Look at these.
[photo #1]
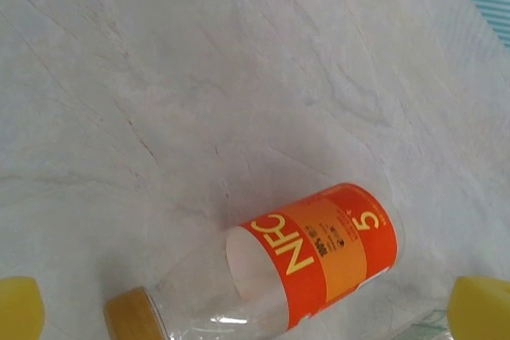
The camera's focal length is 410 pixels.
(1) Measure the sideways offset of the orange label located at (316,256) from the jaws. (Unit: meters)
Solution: Right 0.035m
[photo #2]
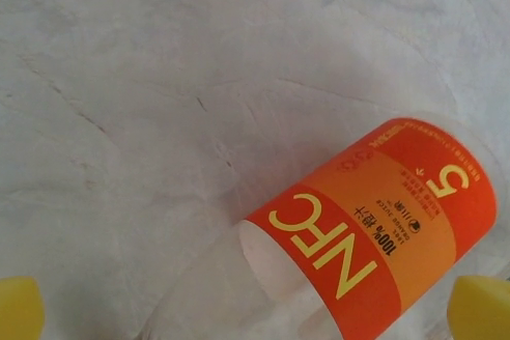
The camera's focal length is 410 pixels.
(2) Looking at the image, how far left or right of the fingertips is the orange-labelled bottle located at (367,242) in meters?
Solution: Right 0.037m
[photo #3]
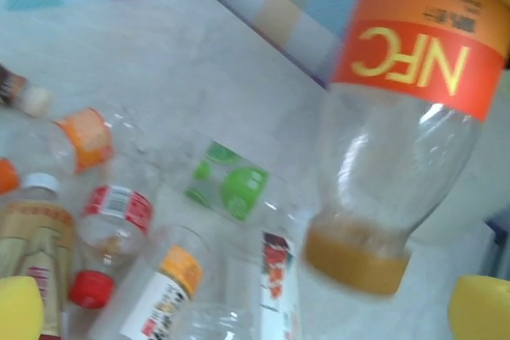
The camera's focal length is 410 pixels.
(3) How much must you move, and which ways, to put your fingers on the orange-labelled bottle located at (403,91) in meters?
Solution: Right 0.053m / up 0.029m / forward 0.060m
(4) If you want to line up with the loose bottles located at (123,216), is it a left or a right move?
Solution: Left
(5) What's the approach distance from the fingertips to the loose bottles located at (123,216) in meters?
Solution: 0.214m
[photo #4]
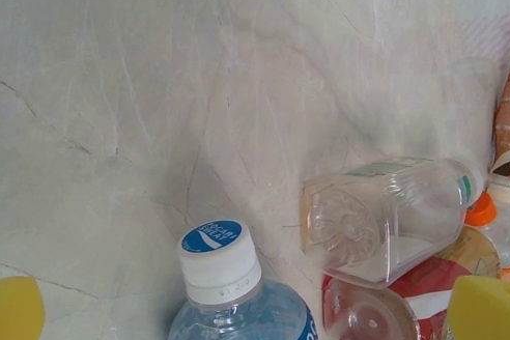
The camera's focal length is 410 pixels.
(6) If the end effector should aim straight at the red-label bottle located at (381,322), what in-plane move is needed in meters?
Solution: Right 0.080m / down 0.122m
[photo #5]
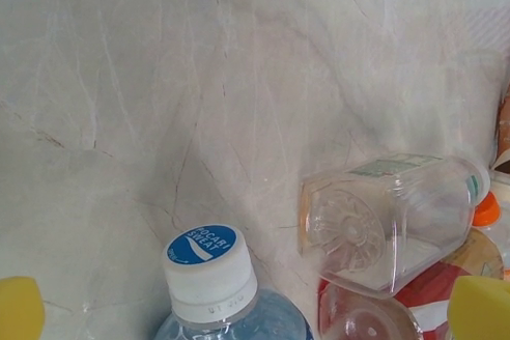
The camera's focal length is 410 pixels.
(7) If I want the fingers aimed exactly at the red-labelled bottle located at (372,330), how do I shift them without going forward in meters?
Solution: Right 0.072m / down 0.118m
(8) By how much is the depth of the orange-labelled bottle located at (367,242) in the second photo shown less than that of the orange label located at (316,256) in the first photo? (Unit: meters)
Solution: 0.074m
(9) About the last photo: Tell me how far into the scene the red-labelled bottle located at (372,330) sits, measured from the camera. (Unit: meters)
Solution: 0.223m
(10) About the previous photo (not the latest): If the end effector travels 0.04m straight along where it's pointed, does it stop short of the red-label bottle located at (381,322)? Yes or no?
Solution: Yes
